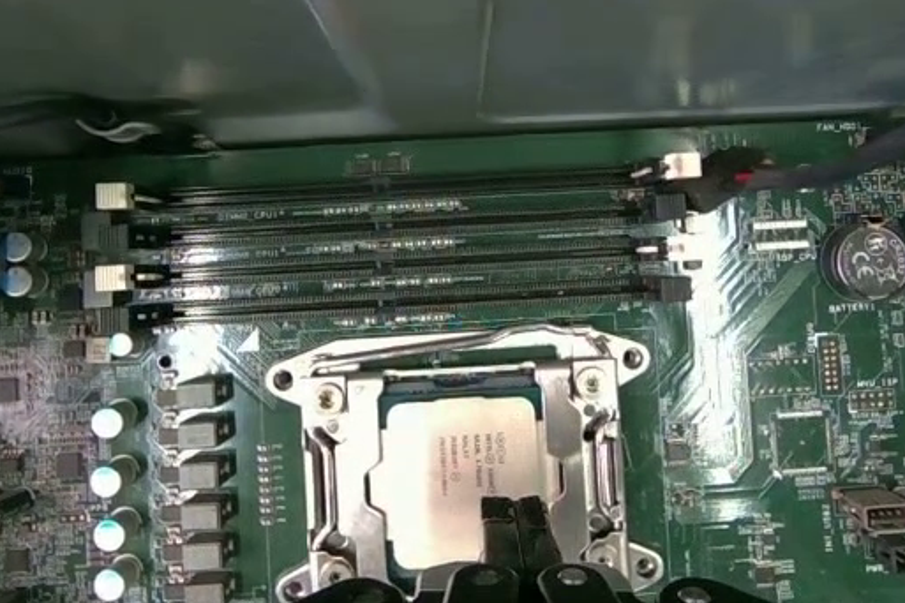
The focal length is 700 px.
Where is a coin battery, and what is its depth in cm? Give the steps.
Location: (865, 258)
Edge pixels: (866, 217), (866, 298)
Apparent size = 298 - 217 = 81 px
Physical size ≈ 2.2 cm
Distance = focal length · physical size / apparent size = 700 · 2.2 / 81 = 19.0 cm
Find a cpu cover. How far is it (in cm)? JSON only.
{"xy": [591, 457], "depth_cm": 18.1}
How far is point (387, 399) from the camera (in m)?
0.181
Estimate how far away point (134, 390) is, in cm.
18.6
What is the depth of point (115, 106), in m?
0.162
